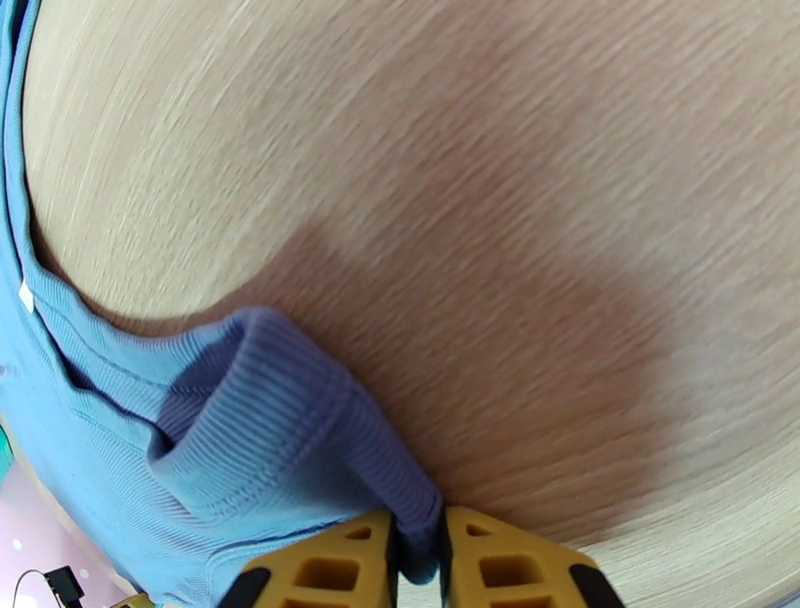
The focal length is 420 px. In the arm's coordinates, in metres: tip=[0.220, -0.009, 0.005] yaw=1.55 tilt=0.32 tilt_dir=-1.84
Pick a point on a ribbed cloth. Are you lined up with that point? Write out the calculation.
Ribbed cloth: pixel (209, 446)
Spot straight below the gripper: (425, 523)
Error right in the picture ≈ -0.048 m
Error up in the picture ≈ 0.019 m
Picture right, in the arm's axes = (cos(yaw), sin(yaw)) = (cos(1.55), sin(1.55)) = (0.021, 1.000)
Picture up, in the arm's axes = (-sin(yaw), cos(yaw)) = (-1.000, 0.021)
Move = error right × picture right + error up × picture up = -0.048 × (0.021, 1.000) + 0.019 × (-1.000, 0.021) = (-0.020, -0.048) m
Goal = tip + move = (0.220, -0.009) + (-0.020, -0.048) = (0.200, -0.057) m
Distance to move = √((-0.020)² + (-0.048)²) = 0.052 m
Lined up (within 0.02 m)? 0.052 ≥ 0.02, so no
